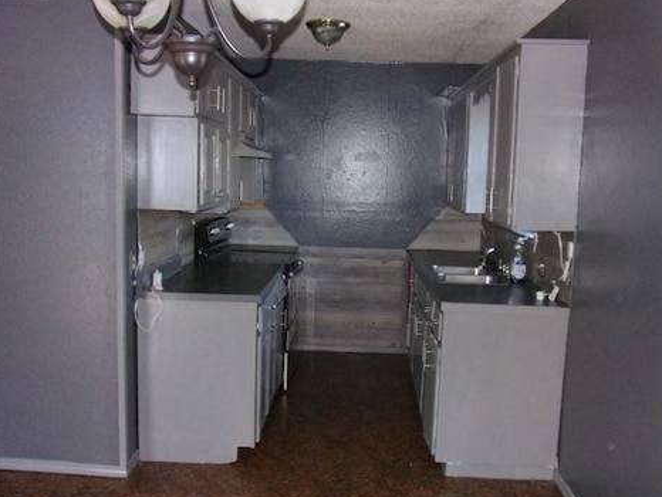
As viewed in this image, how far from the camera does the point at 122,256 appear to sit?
10.9ft

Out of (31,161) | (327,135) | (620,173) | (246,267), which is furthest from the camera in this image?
(327,135)

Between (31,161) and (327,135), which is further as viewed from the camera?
(327,135)

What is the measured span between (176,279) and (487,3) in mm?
2346

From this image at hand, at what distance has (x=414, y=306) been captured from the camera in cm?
499

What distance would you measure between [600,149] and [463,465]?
1.74 metres

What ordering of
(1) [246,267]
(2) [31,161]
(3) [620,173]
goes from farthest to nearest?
1. (1) [246,267]
2. (2) [31,161]
3. (3) [620,173]

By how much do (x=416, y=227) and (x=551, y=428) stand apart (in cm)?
268

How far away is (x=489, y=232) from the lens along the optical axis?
547 cm

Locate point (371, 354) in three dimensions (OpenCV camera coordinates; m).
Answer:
(0.36, 0.93, 5.92)

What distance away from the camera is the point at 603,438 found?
285 centimetres

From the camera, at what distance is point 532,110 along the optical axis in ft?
10.7

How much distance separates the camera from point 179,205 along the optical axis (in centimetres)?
357

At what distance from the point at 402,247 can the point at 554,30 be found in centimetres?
254

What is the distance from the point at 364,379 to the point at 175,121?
261 centimetres

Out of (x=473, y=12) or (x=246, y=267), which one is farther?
(x=246, y=267)

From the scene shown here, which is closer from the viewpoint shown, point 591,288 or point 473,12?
point 591,288

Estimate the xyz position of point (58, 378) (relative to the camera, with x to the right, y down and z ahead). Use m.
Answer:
(-1.38, 0.66, 3.40)

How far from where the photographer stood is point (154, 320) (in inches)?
140

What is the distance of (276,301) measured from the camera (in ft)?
14.3

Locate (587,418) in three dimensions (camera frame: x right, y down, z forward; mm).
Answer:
(1173, 776, 3060)

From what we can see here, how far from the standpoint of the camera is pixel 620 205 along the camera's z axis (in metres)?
2.76

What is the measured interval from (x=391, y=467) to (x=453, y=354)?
0.73m
